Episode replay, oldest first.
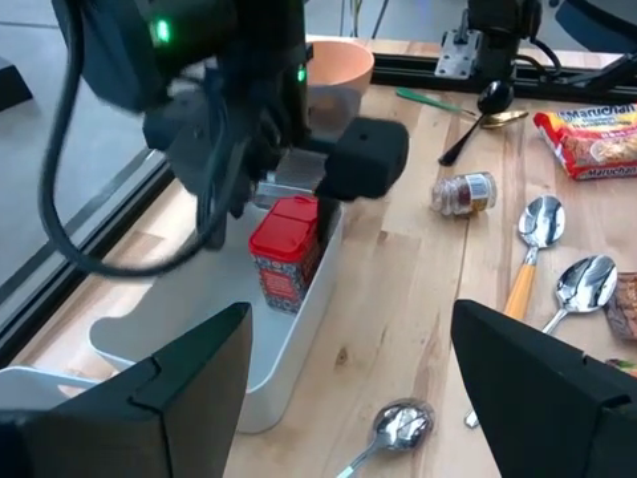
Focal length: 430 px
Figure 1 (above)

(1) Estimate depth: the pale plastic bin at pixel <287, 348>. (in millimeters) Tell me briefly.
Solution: 282 mm, roughly.
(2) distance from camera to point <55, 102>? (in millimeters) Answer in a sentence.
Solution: The camera is 2761 mm from point <55, 102>.
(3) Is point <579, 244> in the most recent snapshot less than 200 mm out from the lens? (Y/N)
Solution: N
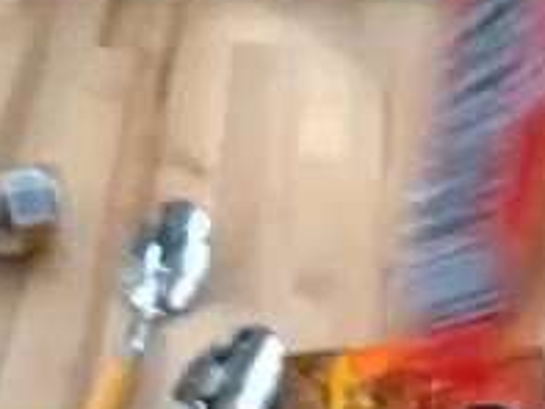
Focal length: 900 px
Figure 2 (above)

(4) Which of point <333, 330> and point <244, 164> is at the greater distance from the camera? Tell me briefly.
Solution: Farther: point <244, 164>
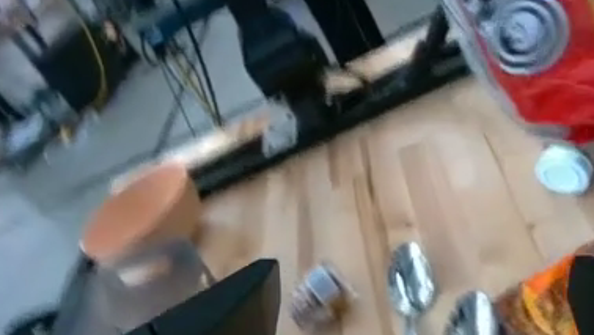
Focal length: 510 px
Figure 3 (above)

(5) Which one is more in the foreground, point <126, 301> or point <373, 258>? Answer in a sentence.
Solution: Point <373, 258> sits closer.
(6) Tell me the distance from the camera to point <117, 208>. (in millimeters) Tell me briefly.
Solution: Looks like 704 mm.
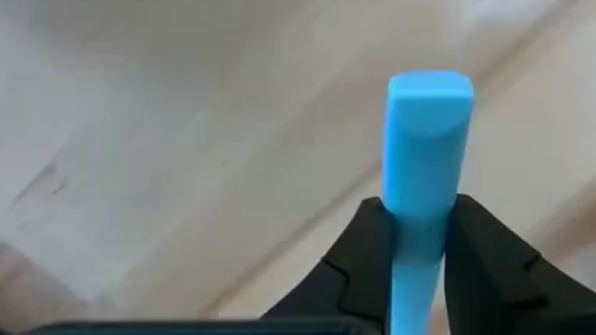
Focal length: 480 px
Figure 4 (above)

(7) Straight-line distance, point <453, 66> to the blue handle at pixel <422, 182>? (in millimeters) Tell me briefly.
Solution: Roughly 74 mm in a straight line.
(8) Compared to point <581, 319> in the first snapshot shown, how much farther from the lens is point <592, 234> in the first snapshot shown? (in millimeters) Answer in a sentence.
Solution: Depth difference is 69 mm.
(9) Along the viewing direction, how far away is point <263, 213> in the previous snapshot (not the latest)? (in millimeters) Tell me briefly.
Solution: Looks like 630 mm.
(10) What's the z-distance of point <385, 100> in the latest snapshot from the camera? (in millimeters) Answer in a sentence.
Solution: I'd say 152 mm.
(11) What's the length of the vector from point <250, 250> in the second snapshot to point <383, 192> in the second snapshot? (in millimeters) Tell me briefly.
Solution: About 85 mm apart.
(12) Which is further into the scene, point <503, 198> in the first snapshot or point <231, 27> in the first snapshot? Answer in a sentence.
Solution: I'd go with point <503, 198> in the first snapshot.
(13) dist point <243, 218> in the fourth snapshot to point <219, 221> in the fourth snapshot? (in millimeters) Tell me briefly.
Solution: Approximately 9 mm.
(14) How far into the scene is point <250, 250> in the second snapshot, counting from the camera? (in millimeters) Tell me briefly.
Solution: Roughly 463 mm.
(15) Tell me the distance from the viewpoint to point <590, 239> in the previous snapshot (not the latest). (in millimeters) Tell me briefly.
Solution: Maybe 363 mm.
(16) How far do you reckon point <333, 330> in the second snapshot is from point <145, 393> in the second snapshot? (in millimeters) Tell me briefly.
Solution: Roughly 96 mm.
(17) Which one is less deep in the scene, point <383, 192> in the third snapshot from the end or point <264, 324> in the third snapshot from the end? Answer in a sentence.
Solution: Point <264, 324> in the third snapshot from the end is in front.
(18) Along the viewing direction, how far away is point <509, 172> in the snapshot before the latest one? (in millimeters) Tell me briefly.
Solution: About 463 mm.
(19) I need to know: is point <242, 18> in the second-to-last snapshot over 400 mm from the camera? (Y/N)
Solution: Y
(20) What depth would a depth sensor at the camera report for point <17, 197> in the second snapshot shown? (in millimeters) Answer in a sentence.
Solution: Its depth is about 423 mm.
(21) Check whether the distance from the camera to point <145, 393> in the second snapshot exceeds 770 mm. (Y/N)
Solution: N
